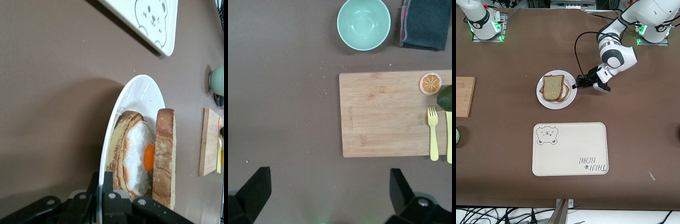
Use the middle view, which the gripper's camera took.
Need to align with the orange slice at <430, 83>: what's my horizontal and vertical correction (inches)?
9.0 inches right; 2.3 inches up.
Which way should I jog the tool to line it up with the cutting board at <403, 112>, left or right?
Right.
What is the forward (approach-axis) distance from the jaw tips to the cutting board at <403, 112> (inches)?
14.6 inches.
